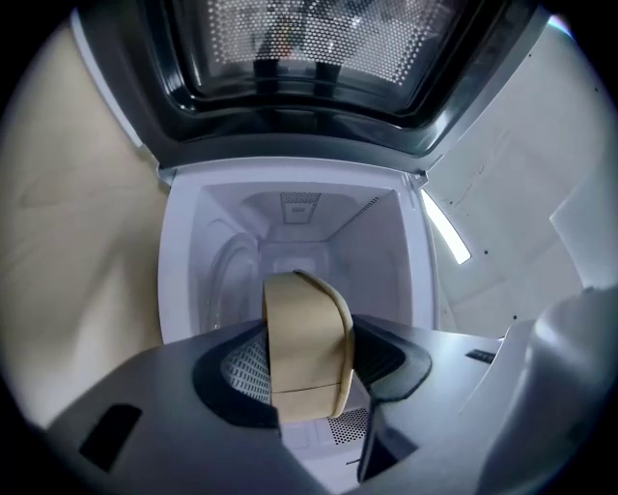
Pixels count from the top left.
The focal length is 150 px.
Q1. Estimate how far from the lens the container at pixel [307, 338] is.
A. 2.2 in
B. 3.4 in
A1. B

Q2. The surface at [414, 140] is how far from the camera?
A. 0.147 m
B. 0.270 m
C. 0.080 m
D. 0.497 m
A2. C

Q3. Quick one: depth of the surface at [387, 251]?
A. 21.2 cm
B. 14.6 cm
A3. B

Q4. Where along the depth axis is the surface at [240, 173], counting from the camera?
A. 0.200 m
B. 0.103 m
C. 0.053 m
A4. B

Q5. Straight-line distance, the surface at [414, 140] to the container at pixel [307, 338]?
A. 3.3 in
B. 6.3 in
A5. B

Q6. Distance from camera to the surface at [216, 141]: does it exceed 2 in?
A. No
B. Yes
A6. B

